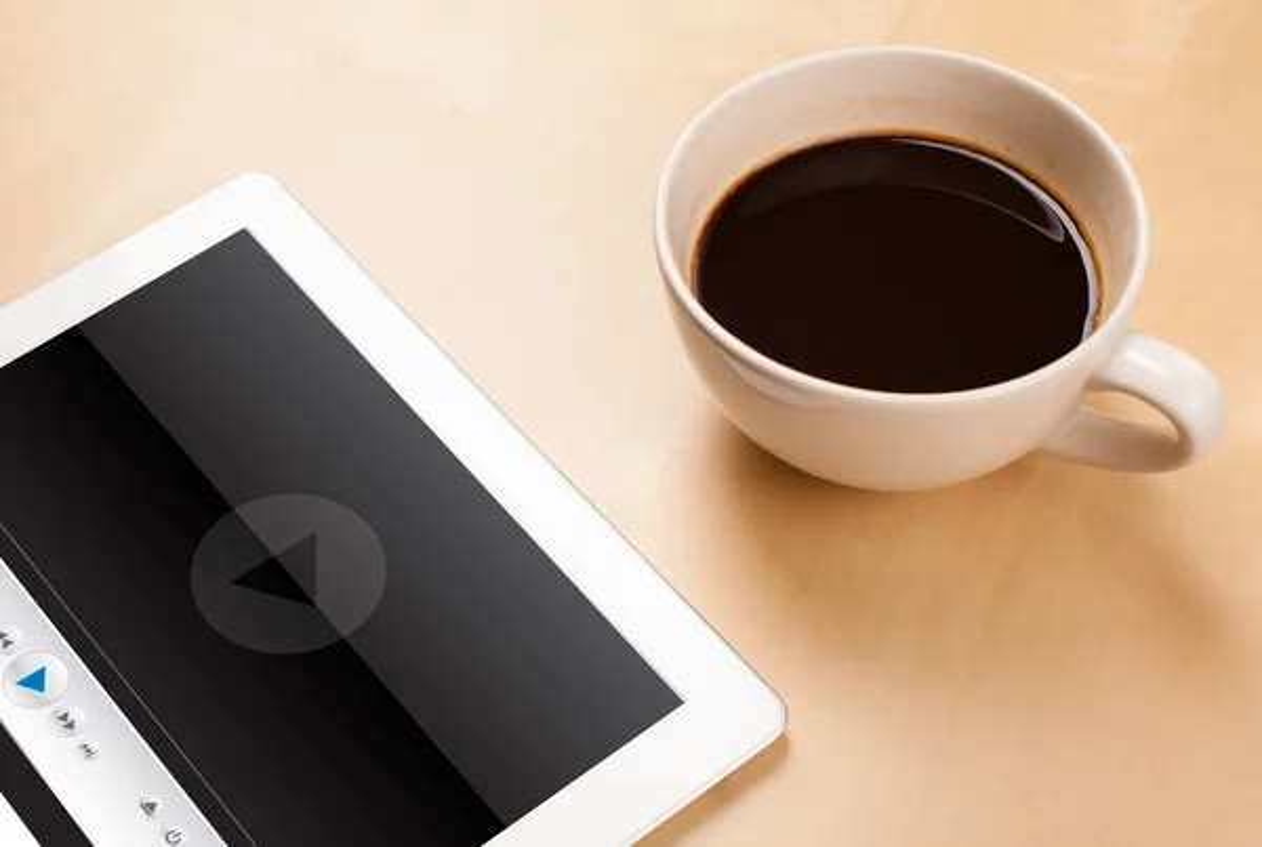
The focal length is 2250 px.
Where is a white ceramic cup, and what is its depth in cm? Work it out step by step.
Pixel: (941, 417)
Edge pixels: (688, 127), (1202, 450)
Size in pixels = sqrt((1202 - 688)^2 + (450 - 127)^2) = 607 px
Actual size: about 12.4 cm
Depth = focal length * actual size / size in pixels = 2250 * 12.4 / 607 = 46.0 cm
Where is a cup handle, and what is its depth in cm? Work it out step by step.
Pixel: (1157, 391)
Edge pixels: (1052, 455), (1216, 379)
Size in pixels = sqrt((1216 - 1052)^2 + (455 - 379)^2) = 181 px
Actual size: about 3.6 cm
Depth = focal length * actual size / size in pixels = 2250 * 3.6 / 181 = 44.8 cm
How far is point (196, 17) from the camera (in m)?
0.601
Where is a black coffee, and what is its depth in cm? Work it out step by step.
Pixel: (897, 267)
Edge pixels: (699, 246), (1094, 284)
Size in pixels = sqrt((1094 - 699)^2 + (284 - 246)^2) = 397 px
Actual size: about 8.4 cm
Depth = focal length * actual size / size in pixels = 2250 * 8.4 / 397 = 47.6 cm
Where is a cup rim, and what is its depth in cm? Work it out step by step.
Pixel: (857, 391)
Edge pixels: (655, 228), (1147, 240)
Size in pixels = sqrt((1147 - 655)^2 + (240 - 228)^2) = 492 px
Actual size: about 9.7 cm
Depth = focal length * actual size / size in pixels = 2250 * 9.7 / 492 = 44.4 cm
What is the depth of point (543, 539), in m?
0.490
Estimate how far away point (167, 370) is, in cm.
52.8
